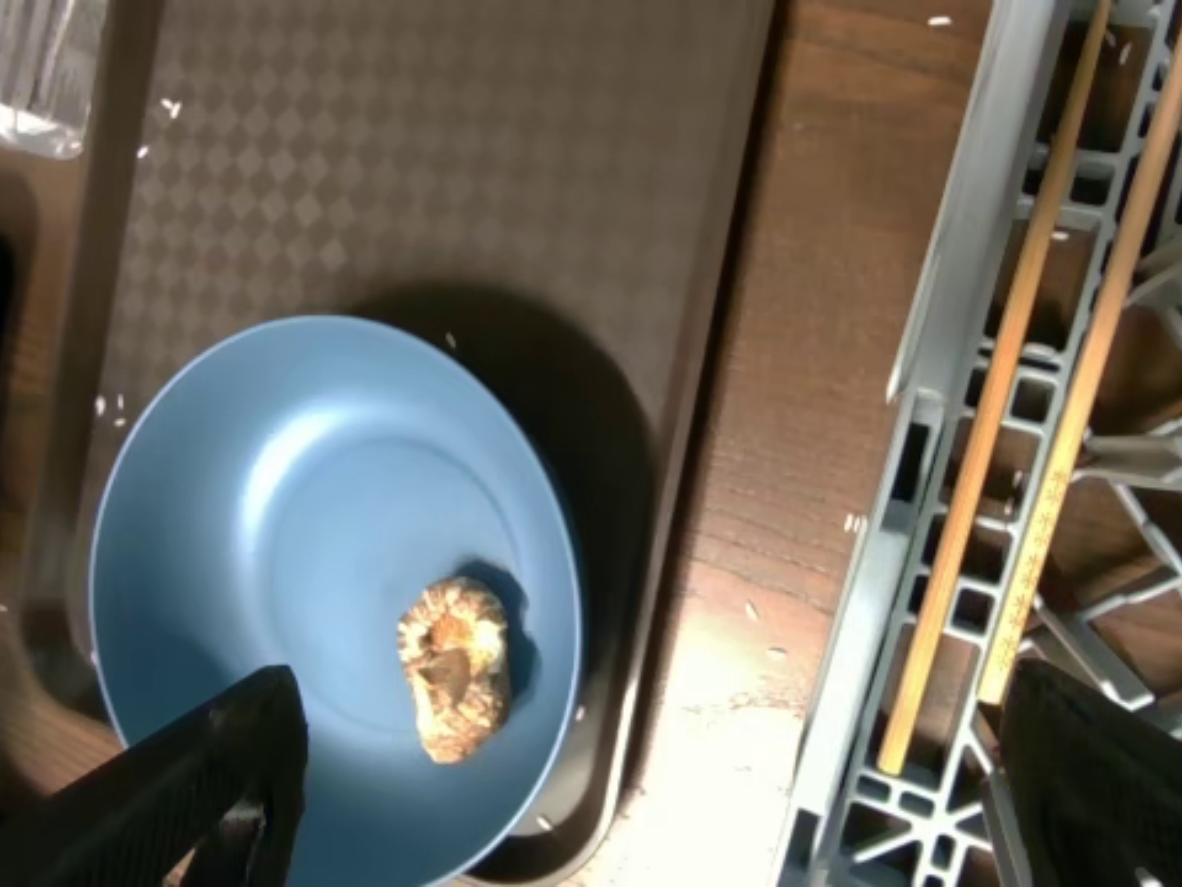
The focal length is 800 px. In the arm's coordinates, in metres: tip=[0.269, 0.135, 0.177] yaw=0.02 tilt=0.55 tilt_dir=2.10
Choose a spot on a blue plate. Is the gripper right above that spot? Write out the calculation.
Blue plate: pixel (331, 479)
Spot straight below the gripper: (819, 566)
Offset right in the image: about -0.192 m
Offset up in the image: about 0.028 m
Image right, in the arm's axes = (cos(yaw), sin(yaw)) = (cos(0.02), sin(0.02)) = (1.000, 0.020)
Image up, in the arm's axes = (-sin(yaw), cos(yaw)) = (-0.020, 1.000)
Move = offset right * image right + offset up * image up = -0.192 * (1.000, 0.020) + 0.028 * (-0.020, 1.000) = (-0.193, 0.024) m
Target = tip + move = (0.269, 0.135) + (-0.193, 0.024) = (0.076, 0.159) m
Length of the move = sqrt((-0.193)^2 + 0.024^2) = 0.194 m
Lined up (within 0.02 m)? 0.194 >= 0.02, so no
